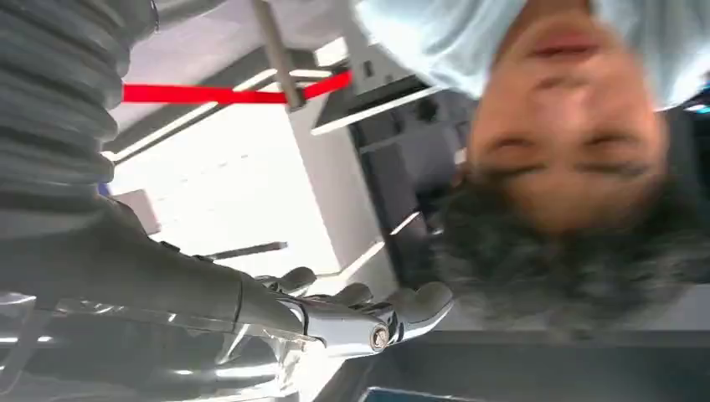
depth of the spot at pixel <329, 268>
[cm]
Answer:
301.8 cm
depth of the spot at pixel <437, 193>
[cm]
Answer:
361.3 cm
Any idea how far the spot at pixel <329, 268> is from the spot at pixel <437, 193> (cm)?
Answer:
135.1 cm
